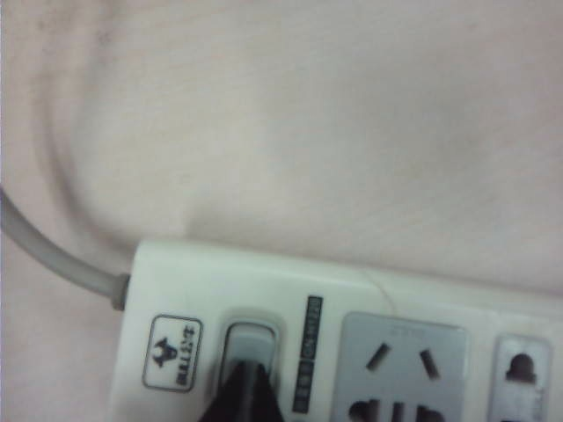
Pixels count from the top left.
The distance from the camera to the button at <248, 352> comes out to 9.2 cm.
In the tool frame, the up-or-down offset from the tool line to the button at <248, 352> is 0.6 cm up.
